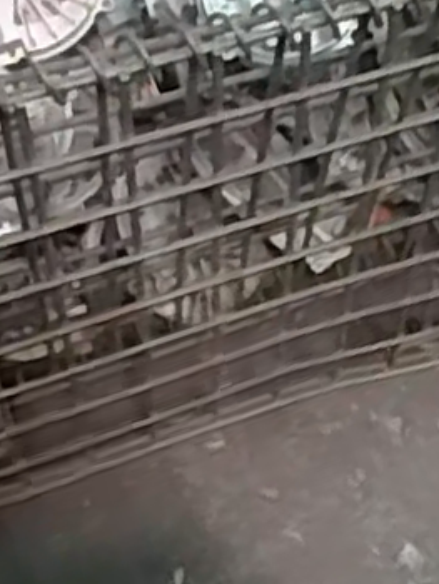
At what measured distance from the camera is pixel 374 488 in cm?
90.4

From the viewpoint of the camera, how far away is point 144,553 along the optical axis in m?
0.89

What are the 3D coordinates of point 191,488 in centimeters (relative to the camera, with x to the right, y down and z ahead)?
(-2.3, 16.3, 91.0)

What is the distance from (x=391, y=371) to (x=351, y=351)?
0.06 meters

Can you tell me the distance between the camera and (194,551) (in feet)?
2.91

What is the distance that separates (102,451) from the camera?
0.80 metres

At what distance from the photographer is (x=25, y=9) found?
0.66 m

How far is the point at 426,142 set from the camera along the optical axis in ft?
2.41

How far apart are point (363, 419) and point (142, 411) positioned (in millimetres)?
240

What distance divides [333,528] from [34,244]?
0.37 metres

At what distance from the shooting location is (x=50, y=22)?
653 mm

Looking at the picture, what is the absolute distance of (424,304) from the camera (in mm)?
793

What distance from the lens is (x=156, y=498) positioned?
90.2cm

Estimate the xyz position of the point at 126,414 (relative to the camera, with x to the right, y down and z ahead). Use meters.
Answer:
(-0.066, 0.087, 0.773)

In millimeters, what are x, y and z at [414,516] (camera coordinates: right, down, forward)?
(163, 186, 894)
